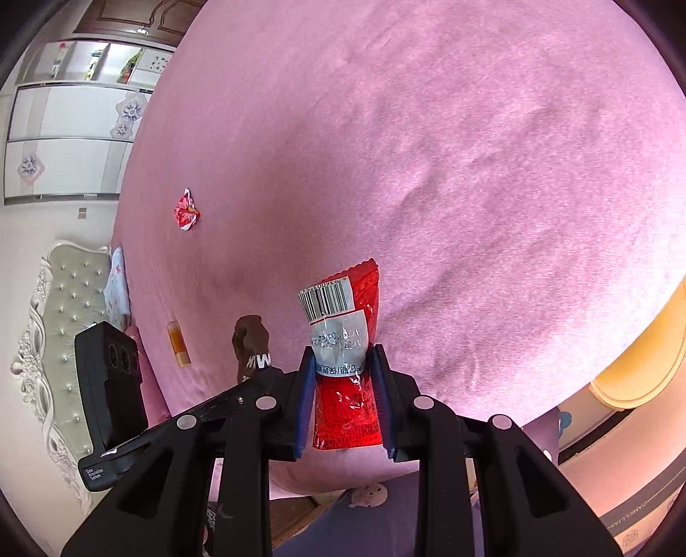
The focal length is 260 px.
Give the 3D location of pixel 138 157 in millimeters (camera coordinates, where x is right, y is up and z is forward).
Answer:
(-962, 621, 855)

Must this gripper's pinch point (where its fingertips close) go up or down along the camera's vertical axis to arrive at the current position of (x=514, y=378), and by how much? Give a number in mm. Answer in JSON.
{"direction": "down", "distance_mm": 27}

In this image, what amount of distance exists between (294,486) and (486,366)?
333mm

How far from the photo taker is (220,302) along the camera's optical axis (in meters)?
0.37

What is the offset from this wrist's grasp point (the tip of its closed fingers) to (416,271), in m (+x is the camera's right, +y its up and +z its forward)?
(0.054, 0.049, 0.060)

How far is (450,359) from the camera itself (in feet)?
0.57

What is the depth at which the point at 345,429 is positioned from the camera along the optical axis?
11.4 centimetres

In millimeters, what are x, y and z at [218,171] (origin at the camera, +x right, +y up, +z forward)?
(-195, 185, 356)

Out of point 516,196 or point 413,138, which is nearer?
point 516,196

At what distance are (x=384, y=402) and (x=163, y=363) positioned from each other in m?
0.87

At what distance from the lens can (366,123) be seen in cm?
20.0

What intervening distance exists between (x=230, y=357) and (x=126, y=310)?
107.9cm

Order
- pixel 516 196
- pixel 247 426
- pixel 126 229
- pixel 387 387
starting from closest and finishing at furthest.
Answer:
pixel 247 426 → pixel 387 387 → pixel 516 196 → pixel 126 229

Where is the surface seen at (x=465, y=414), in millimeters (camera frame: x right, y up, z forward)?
(94, -96, 167)

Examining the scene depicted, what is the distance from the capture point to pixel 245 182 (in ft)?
1.02

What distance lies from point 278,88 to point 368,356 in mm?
339

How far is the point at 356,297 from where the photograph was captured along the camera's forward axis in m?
0.11

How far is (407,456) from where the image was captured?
0.203ft

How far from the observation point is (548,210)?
0.13 metres

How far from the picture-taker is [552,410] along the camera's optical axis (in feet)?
0.44

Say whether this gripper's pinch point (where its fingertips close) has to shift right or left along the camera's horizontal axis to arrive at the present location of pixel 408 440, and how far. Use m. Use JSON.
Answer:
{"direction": "right", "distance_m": 0.018}

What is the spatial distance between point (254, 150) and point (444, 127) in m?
0.24

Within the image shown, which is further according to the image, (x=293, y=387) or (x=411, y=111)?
(x=411, y=111)

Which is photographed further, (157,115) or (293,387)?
(157,115)

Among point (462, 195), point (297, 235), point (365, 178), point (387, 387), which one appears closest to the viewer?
point (387, 387)

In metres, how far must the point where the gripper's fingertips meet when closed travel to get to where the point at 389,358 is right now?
0.09

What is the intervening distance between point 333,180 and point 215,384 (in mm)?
411
